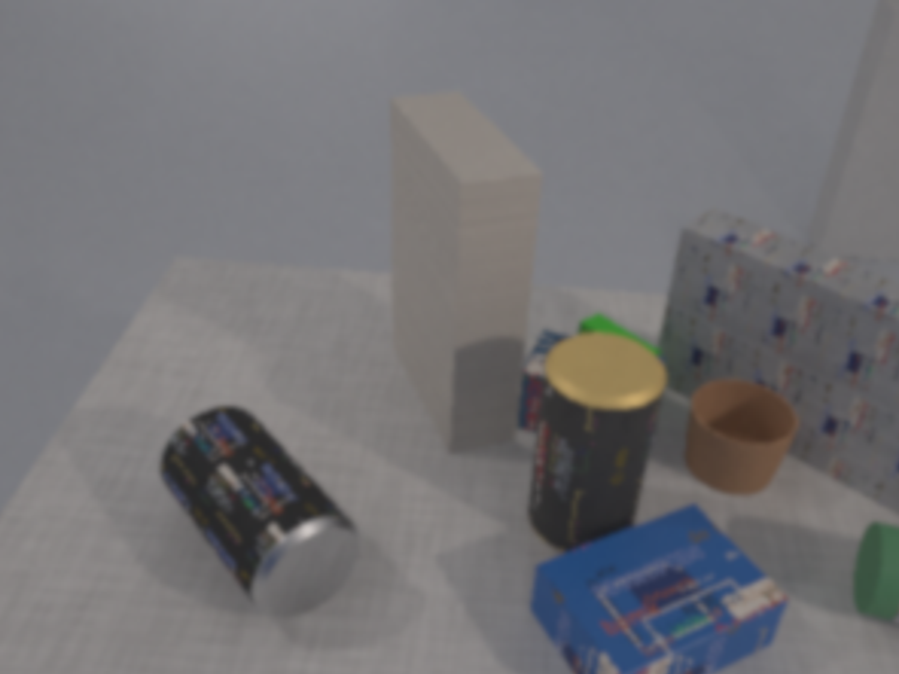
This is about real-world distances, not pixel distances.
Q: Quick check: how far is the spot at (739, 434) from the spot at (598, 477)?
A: 17.5 cm
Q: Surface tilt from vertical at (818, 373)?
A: 0°
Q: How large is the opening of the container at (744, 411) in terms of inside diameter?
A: 6.4 cm
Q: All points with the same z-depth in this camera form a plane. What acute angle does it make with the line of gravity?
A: 35°
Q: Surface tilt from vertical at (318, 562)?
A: 0°
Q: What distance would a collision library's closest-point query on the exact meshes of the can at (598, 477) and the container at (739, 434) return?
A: 5.4 cm
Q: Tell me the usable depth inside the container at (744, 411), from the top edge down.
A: 4.0 cm
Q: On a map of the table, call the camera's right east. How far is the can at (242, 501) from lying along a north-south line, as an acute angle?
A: 39°
